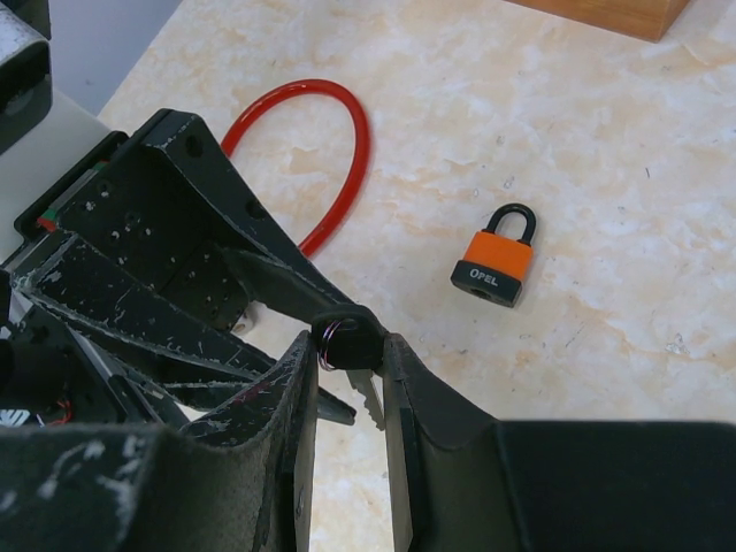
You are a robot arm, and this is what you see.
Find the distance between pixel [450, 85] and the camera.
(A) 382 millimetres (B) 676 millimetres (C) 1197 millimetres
A
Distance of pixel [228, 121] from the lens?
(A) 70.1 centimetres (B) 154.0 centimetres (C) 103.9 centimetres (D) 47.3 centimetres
D
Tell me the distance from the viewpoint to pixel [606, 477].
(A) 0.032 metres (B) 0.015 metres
A
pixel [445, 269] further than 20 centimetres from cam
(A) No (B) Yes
B
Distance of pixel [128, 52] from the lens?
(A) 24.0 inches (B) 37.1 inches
A
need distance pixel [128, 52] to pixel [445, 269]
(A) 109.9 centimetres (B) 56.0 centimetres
B
